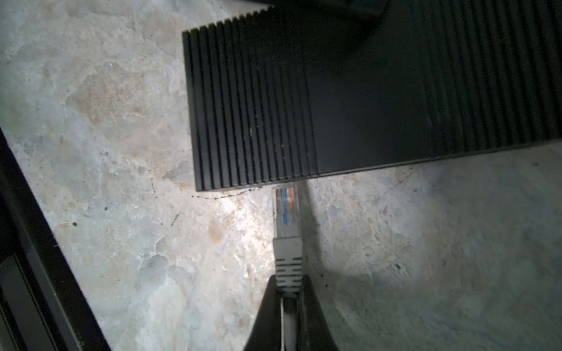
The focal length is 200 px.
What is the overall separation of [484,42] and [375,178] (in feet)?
0.191

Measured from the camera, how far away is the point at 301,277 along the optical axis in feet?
0.268

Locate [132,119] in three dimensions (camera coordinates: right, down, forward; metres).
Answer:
(-0.097, -0.031, 0.122)

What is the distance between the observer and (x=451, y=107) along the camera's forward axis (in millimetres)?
69

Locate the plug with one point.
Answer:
(286, 212)

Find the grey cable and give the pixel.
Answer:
(285, 321)

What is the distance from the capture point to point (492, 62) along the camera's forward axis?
69 millimetres

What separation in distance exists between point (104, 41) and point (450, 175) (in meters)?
0.213

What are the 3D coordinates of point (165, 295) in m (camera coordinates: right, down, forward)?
(-0.071, 0.066, 0.112)

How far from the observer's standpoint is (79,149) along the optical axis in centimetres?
12.9

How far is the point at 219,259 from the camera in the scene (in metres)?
0.107

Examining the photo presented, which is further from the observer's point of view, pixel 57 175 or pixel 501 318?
pixel 57 175

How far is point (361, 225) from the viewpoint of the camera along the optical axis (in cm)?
9.4

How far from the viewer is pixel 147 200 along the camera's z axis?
11.8cm

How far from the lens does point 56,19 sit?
0.137m

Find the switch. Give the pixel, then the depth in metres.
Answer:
[364,100], 0.073 metres

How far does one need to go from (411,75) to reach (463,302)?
92mm

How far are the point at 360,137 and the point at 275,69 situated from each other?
0.138ft

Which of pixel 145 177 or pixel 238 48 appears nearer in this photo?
pixel 238 48
